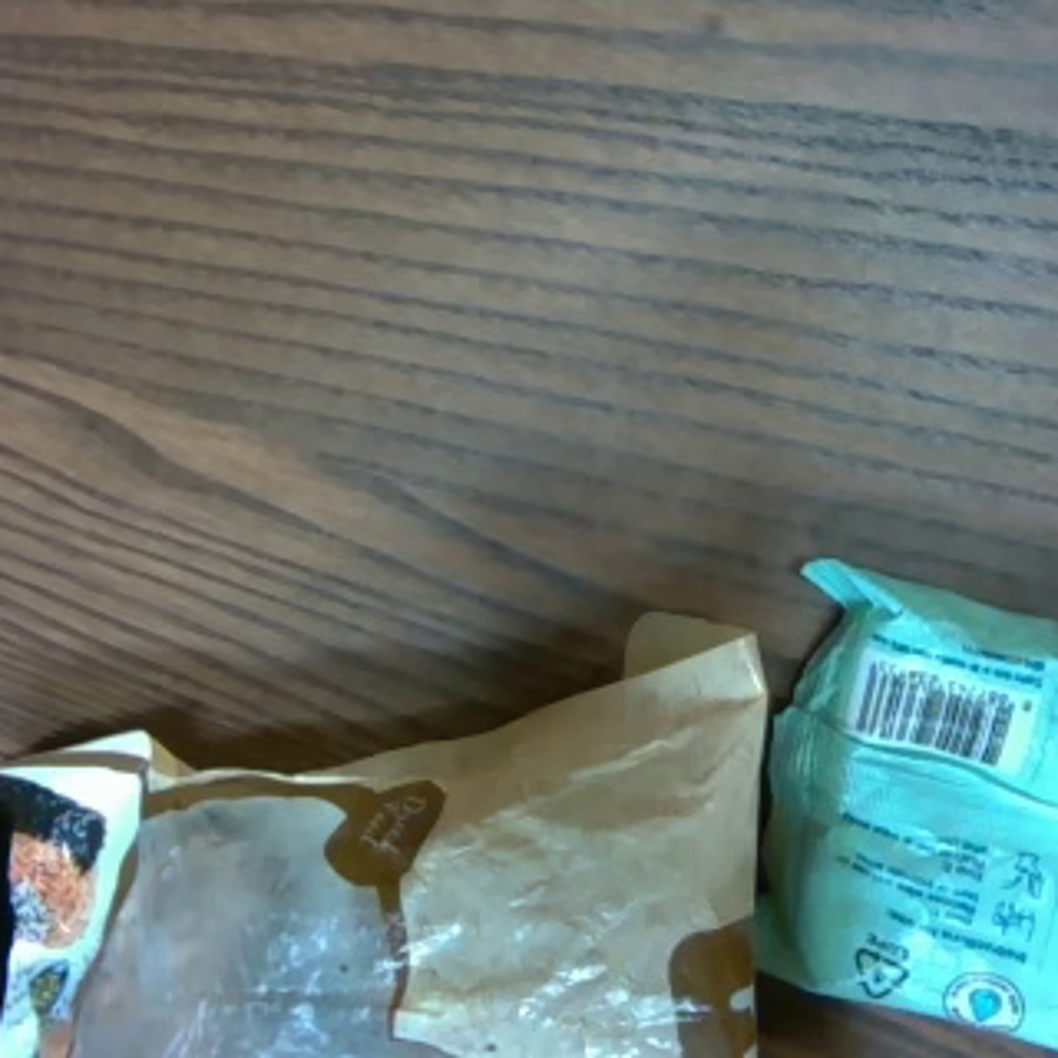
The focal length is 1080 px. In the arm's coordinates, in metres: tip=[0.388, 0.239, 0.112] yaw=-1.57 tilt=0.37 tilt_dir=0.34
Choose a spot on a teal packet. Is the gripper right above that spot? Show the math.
Teal packet: pixel (976, 722)
Where the gripper would land: (653, 587)
Gap right in the image ≈ 0.056 m
Gap up in the image ≈ -0.016 m
Image right, in the arm's axes = (cos(yaw), sin(yaw)) = (cos(-1.57), sin(-1.57)) = (0.001, -1.000)
Image up, in the arm's axes = (-sin(yaw), cos(yaw)) = (1.000, 0.001)
Move = gap right × image right + gap up × image up = 0.056 × (0.001, -1.000) + (-0.016) × (1.000, 0.001) = (-0.016, -0.056) m
Target = tip + move = (0.388, 0.239) + (-0.016, -0.056) = (0.372, 0.183) m
Length of the move = √((-0.016)² + (-0.056)²) = 0.058 m
Lined up (within 0.02 m)? 0.058 ≥ 0.02, so no
